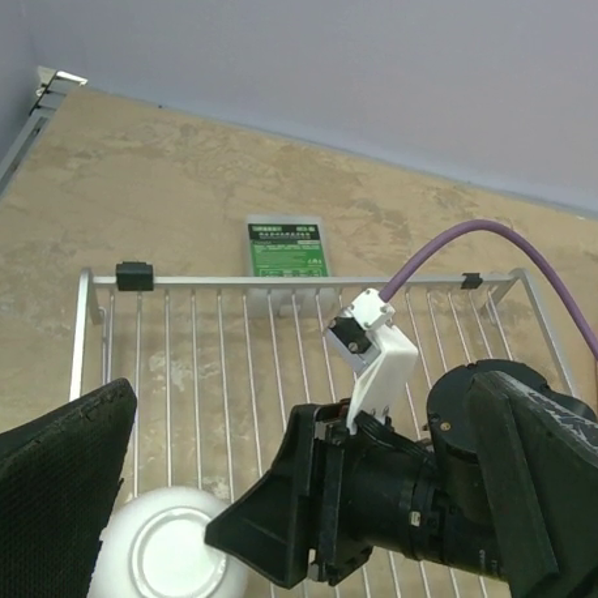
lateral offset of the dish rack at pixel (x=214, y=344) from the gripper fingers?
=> 4.5 inches to the left
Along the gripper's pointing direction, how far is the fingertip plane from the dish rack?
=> 9.7 inches
